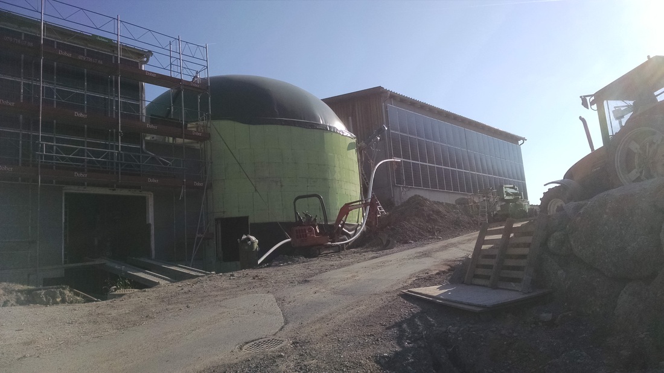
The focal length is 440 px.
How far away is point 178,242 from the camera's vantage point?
2022 centimetres

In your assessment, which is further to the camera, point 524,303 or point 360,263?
point 360,263

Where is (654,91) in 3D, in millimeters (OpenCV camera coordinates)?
(6380, -1886, 8688)

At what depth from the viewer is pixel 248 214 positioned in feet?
69.6

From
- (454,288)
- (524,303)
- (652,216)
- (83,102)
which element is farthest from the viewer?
(83,102)

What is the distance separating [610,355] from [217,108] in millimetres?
20667

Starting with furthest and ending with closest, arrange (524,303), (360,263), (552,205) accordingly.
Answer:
1. (360,263)
2. (552,205)
3. (524,303)

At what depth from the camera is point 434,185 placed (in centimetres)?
3422

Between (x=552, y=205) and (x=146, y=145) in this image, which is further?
(x=146, y=145)

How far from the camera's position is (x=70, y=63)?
1752cm

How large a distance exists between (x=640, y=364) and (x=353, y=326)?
3.76 metres

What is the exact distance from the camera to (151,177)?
18844 mm

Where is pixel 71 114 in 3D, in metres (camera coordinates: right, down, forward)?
(-9.91, -2.76, 16.72)

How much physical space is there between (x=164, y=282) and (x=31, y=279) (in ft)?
17.9

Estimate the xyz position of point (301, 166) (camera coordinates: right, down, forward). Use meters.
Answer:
(-1.57, -1.05, 22.58)

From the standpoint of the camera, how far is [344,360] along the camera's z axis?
18.9 feet

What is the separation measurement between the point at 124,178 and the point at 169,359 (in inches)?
523

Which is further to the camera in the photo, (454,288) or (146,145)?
(146,145)

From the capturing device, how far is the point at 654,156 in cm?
770

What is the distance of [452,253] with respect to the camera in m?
13.1

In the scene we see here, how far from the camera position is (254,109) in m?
22.4

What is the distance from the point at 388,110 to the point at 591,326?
88.0 feet

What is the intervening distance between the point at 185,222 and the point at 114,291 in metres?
6.83
